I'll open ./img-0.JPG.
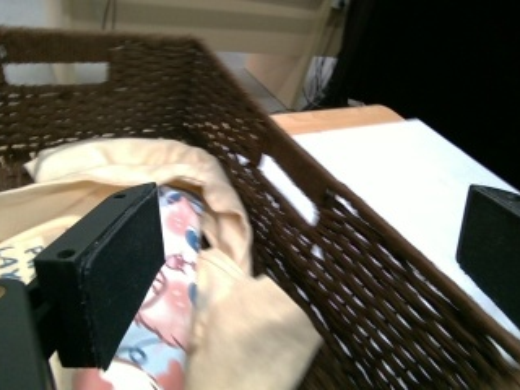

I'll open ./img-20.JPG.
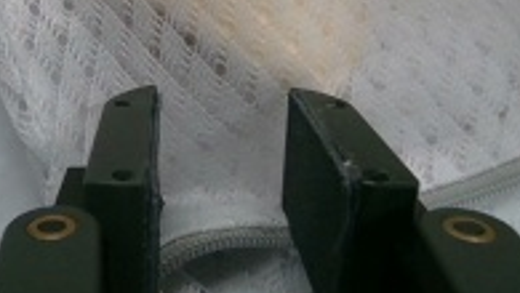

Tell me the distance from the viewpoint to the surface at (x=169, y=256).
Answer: Approx. 3.5 inches
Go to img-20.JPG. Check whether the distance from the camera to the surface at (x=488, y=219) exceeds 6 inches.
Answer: No
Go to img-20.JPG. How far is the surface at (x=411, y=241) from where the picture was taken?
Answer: Approx. 3.0 inches
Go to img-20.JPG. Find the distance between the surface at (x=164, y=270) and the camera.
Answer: Approx. 3.5 inches
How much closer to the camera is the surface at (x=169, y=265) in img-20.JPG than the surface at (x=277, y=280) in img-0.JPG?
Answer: 8.6 inches
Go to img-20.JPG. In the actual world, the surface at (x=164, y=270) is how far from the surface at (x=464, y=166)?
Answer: Approx. 2.4 inches
